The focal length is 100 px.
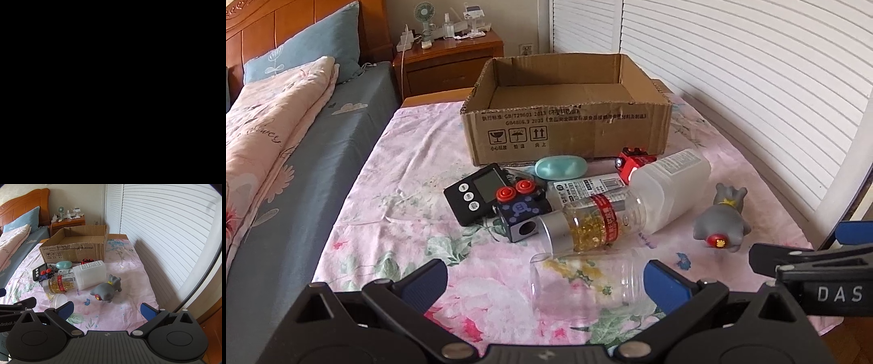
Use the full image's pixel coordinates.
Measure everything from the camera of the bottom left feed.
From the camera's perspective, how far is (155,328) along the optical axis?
62 millimetres

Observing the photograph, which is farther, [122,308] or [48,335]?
[122,308]

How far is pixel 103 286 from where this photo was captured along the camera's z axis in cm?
24.3

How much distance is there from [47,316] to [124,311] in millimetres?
191

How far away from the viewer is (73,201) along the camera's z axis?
3.792 ft

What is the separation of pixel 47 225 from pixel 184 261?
1.54m

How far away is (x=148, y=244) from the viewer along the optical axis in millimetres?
522

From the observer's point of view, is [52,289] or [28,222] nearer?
[52,289]

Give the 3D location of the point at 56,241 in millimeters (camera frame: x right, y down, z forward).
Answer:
(-254, -187, 436)

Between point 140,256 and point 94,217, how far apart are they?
1.25 meters

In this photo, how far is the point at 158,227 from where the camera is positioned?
1.335 ft

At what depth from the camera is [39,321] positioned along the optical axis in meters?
0.06

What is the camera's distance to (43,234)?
92.2cm

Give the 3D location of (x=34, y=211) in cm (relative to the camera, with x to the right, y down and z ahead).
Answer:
(-96.2, -88.6, 85.7)

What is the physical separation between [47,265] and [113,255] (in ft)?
0.87

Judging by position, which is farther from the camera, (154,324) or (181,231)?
(181,231)

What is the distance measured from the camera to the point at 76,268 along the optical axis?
0.25 m
